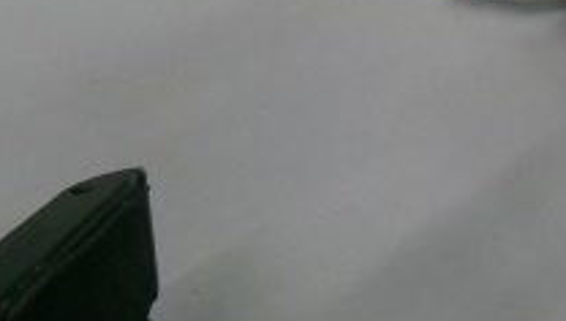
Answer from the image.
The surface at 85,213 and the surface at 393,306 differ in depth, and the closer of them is the surface at 85,213.
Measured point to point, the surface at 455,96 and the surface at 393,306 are 5.6 centimeters apart.
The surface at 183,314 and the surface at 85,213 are 5.0 centimeters apart.
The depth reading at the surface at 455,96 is 14.3 centimeters.
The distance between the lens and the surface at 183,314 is 12.0 centimeters.
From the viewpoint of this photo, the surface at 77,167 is 13.7 centimeters away.
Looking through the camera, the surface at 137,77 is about 14.9 centimeters away.
